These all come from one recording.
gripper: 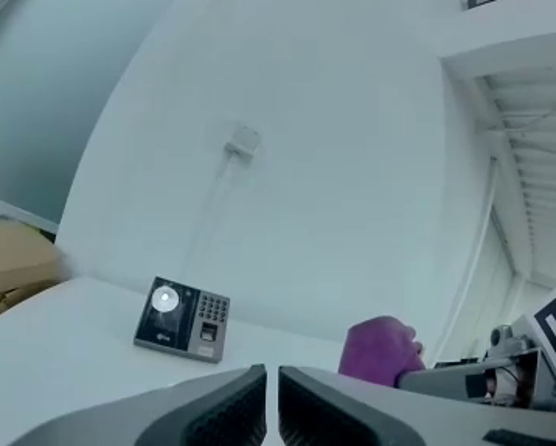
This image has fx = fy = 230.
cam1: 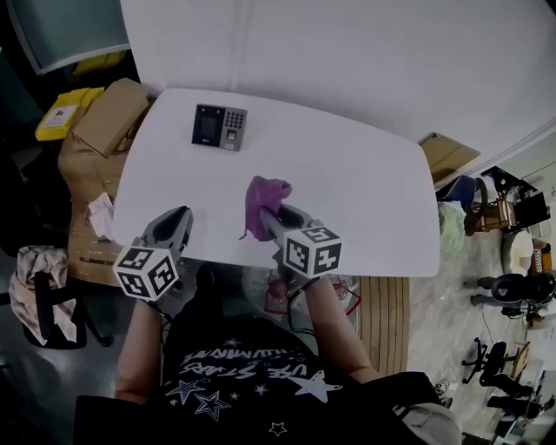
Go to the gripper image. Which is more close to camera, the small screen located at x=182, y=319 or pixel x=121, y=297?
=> The small screen located at x=182, y=319
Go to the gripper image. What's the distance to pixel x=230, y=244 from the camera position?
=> Roughly 69 centimeters
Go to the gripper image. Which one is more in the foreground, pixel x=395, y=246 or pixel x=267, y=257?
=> Pixel x=267, y=257
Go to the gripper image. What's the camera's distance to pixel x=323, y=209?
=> Roughly 83 centimeters
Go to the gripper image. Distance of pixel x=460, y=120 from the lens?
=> Roughly 133 centimeters
